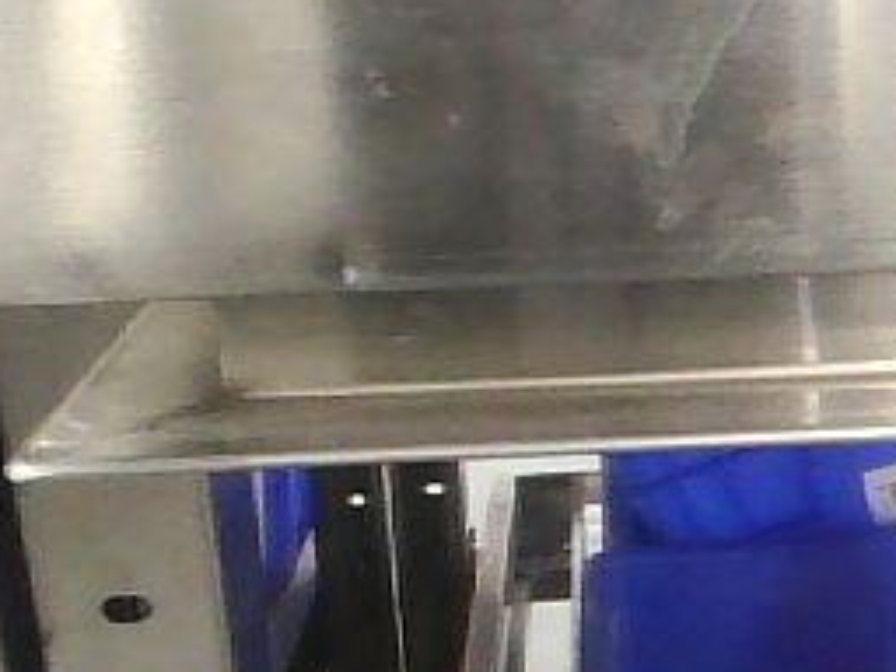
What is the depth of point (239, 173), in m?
0.275
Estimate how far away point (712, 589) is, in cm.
90.3
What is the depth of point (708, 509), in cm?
94.1
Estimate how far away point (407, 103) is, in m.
0.274
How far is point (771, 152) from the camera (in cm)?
28.0
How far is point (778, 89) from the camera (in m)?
0.277
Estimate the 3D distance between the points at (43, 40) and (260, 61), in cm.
3.4
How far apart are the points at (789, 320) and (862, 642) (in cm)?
62.2
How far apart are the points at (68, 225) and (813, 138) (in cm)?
12.0
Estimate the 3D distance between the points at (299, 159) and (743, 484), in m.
0.684
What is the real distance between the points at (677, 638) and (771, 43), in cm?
67.3
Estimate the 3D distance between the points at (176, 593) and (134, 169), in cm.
21.6
